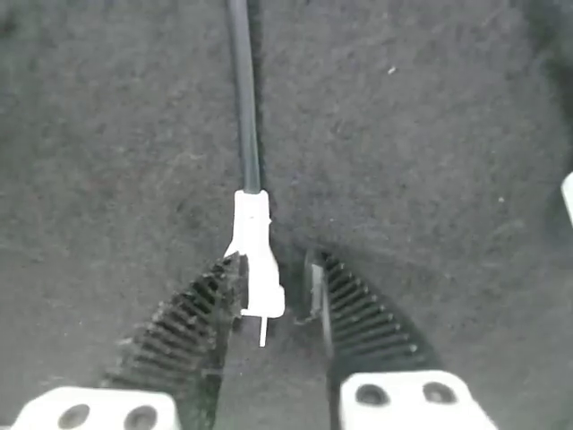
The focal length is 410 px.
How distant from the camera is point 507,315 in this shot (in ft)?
0.45

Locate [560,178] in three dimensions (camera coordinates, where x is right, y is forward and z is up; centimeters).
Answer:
(7.6, 11.2, 0.8)

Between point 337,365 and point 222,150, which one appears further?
point 222,150

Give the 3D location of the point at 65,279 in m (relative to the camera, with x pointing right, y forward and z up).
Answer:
(-0.073, 0.139, -0.024)

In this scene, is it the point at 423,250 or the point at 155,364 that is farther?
the point at 423,250

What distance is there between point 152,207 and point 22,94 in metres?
0.04

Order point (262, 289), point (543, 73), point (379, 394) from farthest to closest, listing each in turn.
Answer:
point (262, 289) → point (543, 73) → point (379, 394)

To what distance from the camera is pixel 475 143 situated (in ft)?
0.35

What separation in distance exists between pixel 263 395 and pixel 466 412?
10.3 centimetres

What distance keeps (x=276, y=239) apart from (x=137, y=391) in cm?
6.0

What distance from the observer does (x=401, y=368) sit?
0.275ft

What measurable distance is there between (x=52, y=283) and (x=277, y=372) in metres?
0.09

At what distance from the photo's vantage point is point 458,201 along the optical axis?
11.6 centimetres

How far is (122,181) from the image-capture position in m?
0.12

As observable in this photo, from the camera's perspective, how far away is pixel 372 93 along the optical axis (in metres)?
0.10

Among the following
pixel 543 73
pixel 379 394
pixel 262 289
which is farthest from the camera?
pixel 262 289

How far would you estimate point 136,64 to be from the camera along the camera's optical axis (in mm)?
103

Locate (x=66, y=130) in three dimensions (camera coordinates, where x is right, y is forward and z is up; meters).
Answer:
(-0.059, 0.112, 0.022)

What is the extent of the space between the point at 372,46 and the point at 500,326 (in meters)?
0.10

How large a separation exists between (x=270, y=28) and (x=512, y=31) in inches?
2.22

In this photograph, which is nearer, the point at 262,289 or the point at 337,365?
the point at 337,365

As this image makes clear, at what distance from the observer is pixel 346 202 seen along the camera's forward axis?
119 mm

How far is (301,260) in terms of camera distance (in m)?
0.13
